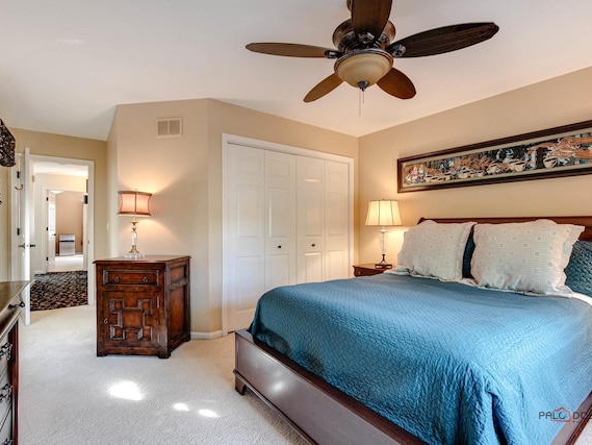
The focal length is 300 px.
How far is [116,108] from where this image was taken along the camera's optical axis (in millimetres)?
3381

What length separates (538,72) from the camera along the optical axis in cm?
243

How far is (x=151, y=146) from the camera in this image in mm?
3251

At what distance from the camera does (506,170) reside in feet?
9.12

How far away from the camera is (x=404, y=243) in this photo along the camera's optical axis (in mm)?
2869

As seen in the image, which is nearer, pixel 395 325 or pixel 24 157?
pixel 395 325

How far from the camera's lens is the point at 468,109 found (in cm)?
307

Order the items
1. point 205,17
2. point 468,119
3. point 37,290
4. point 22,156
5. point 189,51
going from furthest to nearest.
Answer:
point 37,290 > point 22,156 > point 468,119 > point 189,51 > point 205,17

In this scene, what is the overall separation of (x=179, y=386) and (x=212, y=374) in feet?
0.83

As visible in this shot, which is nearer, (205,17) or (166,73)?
(205,17)

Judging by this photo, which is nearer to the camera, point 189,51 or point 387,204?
point 189,51

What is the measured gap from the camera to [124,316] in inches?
108

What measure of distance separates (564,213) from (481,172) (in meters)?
0.76

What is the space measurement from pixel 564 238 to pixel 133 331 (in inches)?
135

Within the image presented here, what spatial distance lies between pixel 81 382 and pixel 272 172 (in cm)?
254

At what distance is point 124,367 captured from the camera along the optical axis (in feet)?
8.35

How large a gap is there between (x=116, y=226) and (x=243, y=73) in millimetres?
2320

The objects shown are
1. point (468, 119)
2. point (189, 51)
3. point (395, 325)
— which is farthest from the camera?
point (468, 119)

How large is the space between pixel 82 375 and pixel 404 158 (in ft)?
12.3

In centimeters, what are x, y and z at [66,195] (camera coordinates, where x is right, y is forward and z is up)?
(-797, 1087, 94)

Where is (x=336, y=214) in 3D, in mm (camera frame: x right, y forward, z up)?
(560, 4140, 112)

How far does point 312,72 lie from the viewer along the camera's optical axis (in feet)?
8.31

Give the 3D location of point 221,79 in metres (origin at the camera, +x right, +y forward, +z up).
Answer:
(-0.66, 2.73, 1.26)
